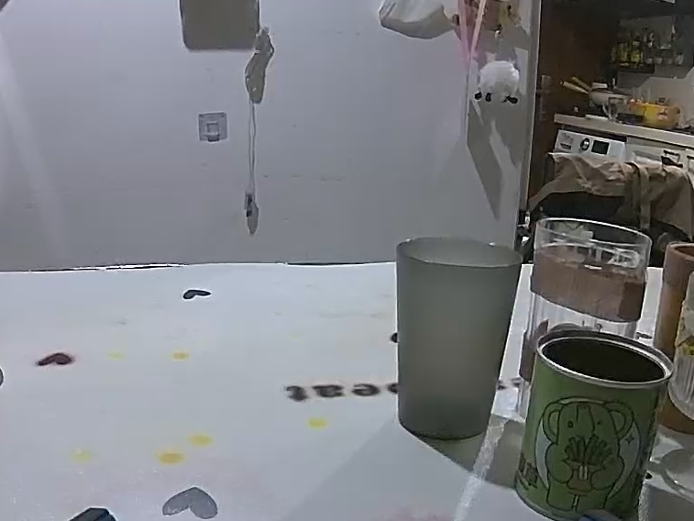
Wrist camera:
Prompt: Measure the green can-shaped cup near (600, 388) to the frosted grey tumbler near (457, 288), straight line. Use a full sentence.
Response: Measured in 3D, the distance from the green can-shaped cup near (600, 388) to the frosted grey tumbler near (457, 288) is 0.104 metres.

Prompt: How broad is the frosted grey tumbler near (457, 288)? Tell me briefly.
Response: The frosted grey tumbler near (457, 288) measures 0.065 metres across.

Prompt: How far does the frosted grey tumbler near (457, 288) extend at its longest? Use a full sentence.
Response: The estimate for the length of the frosted grey tumbler near (457, 288) is 0.124 metres.

Prompt: Could you estimate how far the frosted grey tumbler near (457, 288) is from the camera? Use a full sentence.
Response: The frosted grey tumbler near (457, 288) lies at roughly 0.373 metres from the camera.

